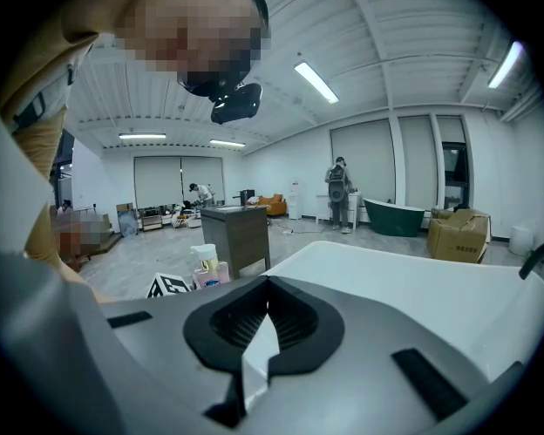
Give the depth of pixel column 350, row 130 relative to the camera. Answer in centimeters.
Estimated at 259.6 cm.
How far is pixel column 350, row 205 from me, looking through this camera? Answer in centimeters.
It's roughly 254.2 cm from the lens.
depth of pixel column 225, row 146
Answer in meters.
The camera is 4.645 m from pixel column 225, row 146.
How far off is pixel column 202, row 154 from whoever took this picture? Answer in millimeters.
4354 mm, roughly.
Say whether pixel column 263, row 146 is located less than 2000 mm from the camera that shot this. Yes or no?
no
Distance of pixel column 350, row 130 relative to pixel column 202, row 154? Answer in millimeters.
It's about 4908 mm.
